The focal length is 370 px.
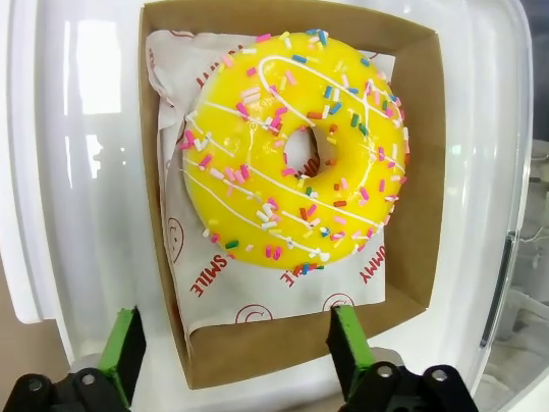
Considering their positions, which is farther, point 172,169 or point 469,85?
point 469,85

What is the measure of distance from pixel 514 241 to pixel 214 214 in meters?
0.23

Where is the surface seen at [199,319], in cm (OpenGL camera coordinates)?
(-3.3, -5.0, -15.5)

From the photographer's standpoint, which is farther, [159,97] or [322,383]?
[322,383]

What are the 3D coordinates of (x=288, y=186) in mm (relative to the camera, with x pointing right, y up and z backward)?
(5, 7, -126)

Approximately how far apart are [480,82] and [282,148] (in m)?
0.17

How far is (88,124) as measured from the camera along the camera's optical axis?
0.401 feet

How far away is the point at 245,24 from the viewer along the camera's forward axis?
12.6cm

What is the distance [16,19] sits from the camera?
9.1 cm

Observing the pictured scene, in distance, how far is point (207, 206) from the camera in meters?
0.12

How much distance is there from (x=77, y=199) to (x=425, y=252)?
0.16m

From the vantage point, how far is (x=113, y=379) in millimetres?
90

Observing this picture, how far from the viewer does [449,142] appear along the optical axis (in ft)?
0.68

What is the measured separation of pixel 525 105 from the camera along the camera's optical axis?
210 mm

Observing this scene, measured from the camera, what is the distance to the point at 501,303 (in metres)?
0.24

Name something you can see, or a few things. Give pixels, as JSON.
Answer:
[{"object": "donut", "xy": [291, 148]}]

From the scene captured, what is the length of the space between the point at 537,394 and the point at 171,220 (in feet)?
2.40

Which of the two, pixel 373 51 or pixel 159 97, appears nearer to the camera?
pixel 159 97
